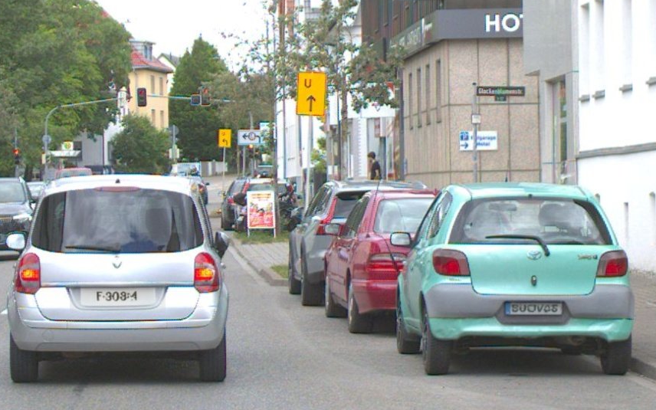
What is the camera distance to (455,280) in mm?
20400

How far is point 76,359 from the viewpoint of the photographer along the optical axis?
745 inches

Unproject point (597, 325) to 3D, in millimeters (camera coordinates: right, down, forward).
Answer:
(2070, 920, 20316)

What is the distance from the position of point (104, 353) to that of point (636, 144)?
18.6 meters

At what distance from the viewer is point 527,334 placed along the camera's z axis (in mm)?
20341

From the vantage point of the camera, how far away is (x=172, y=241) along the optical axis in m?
18.9

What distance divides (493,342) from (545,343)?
403 millimetres

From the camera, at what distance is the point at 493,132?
56.3m

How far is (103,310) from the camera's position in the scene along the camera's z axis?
1905 centimetres

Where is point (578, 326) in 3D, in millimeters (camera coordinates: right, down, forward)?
(1921, 925, 20297)

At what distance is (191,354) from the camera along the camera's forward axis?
19.0 meters

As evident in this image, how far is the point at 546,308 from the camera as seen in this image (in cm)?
2027

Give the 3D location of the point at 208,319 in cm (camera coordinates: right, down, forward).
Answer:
(-86, 82, 1900)

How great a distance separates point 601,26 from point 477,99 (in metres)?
17.2

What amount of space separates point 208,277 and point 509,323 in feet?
8.37

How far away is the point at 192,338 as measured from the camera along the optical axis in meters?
18.9
